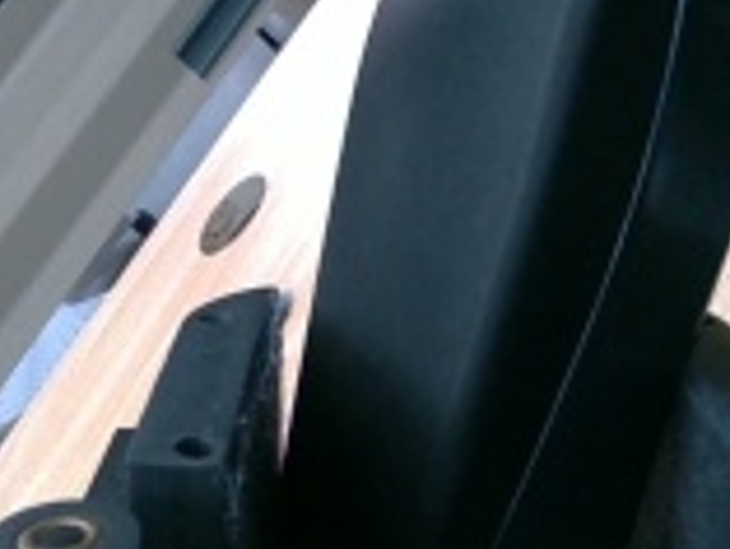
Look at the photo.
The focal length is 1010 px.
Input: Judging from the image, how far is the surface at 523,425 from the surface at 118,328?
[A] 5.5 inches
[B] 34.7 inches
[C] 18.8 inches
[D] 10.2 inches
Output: [C]
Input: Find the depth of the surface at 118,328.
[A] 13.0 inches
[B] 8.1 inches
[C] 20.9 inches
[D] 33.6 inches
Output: [C]
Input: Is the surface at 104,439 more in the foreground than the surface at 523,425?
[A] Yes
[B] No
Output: [B]
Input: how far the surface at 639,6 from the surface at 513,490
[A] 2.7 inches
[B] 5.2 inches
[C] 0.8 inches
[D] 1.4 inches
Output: [D]
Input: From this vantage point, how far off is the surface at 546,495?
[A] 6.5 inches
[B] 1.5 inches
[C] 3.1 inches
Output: [C]
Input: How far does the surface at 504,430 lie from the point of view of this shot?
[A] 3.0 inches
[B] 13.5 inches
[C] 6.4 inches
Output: [A]
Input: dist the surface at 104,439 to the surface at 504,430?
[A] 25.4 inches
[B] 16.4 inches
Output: [B]
